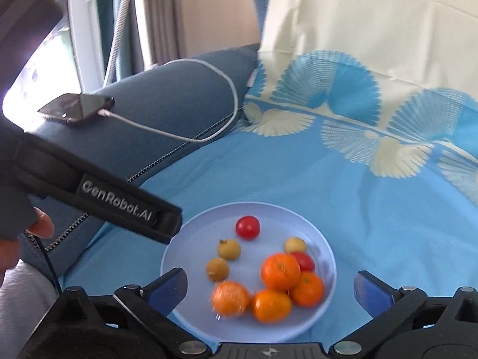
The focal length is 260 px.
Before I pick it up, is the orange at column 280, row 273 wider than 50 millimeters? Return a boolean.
False
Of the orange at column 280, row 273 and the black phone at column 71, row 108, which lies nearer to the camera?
The orange.
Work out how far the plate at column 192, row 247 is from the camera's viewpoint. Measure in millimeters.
313 millimeters.
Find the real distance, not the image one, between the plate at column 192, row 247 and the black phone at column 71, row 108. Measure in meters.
0.287 meters.
